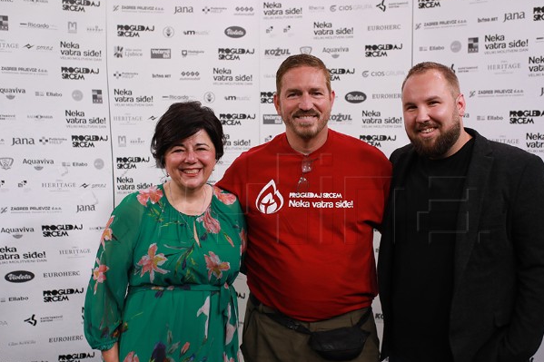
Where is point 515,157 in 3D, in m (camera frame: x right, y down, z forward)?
(0.79, -0.08, 1.60)

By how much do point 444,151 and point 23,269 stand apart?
2189mm

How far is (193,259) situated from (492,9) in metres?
2.04

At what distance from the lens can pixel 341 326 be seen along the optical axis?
180 cm

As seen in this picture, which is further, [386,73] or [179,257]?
[386,73]

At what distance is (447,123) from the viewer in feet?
5.41

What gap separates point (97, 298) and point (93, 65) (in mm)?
1547

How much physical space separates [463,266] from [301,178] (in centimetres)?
65

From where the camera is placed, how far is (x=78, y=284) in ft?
8.78

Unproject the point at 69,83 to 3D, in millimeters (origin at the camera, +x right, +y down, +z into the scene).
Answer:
(-1079, -521, 2639)

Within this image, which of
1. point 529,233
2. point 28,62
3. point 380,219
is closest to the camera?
point 529,233

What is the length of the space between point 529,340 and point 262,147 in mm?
1166

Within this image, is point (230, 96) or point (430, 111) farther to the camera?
point (230, 96)

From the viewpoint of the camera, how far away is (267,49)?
2.79m

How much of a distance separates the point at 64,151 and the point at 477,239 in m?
2.09

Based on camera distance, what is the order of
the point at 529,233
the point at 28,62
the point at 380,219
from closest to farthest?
1. the point at 529,233
2. the point at 380,219
3. the point at 28,62

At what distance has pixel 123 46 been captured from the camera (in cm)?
271

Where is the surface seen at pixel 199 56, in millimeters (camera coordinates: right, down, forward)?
(-404, -689, 2755)

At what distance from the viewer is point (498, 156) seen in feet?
5.28

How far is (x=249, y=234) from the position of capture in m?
1.92

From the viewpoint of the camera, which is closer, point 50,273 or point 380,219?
point 380,219

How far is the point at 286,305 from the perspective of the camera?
1.81 meters

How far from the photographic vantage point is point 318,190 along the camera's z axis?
1.83 m
